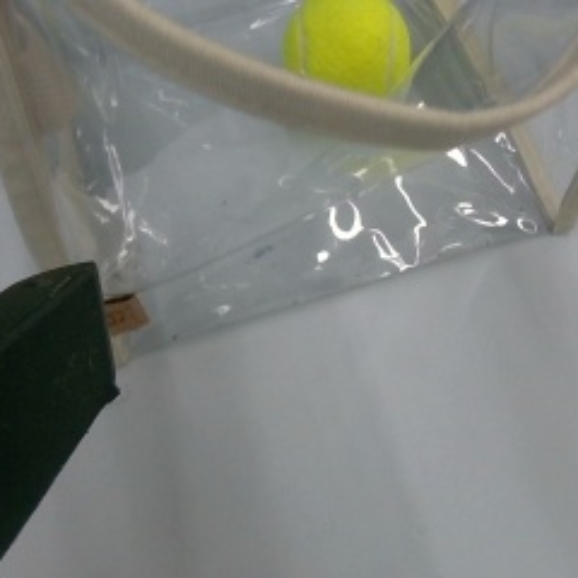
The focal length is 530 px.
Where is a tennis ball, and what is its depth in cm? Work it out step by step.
Location: (348, 37)
Edges: (285, 48), (410, 48)
Span in the image = 410 - 285 = 125 px
Actual span: about 6.4 cm
Distance from the camera = focal length * actual span / span in the image = 530 * 6.4 / 125 = 27.1 cm
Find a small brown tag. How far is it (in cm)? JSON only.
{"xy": [124, 309], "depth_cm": 22.8}
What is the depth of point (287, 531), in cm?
23.9
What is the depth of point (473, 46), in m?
0.320
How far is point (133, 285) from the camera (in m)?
0.279
